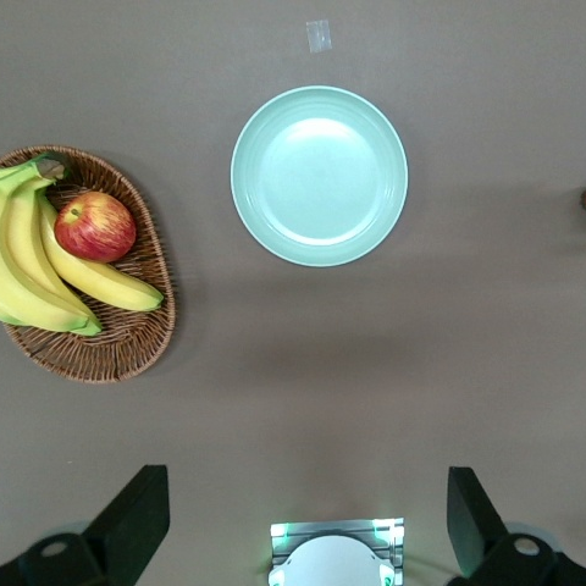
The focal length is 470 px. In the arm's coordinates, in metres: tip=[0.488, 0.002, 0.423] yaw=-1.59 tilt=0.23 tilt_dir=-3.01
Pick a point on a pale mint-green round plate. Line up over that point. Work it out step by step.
Pale mint-green round plate: pixel (318, 173)
Going straight down, the gripper lands at: (317, 243)
Error right in the image ≈ 0.002 m
Error up in the image ≈ 0.079 m
Image right, in the arm's axes = (cos(yaw), sin(yaw)) = (cos(-1.59), sin(-1.59)) = (-0.019, -1.000)
Image up, in the arm's axes = (-sin(yaw), cos(yaw)) = (1.000, -0.019)
Move = error right · image right + error up · image up = 0.002 · (-0.019, -1.000) + 0.079 · (1.000, -0.019) = (0.079, -0.004) m
Goal = tip + move = (0.488, 0.002) + (0.079, -0.004) = (0.567, -0.002) m
Length of the move = √(0.079² + (-0.004)²) = 0.079 m
Lined up to begin with (within 0.02 m)? 0.079 ≥ 0.02, so no
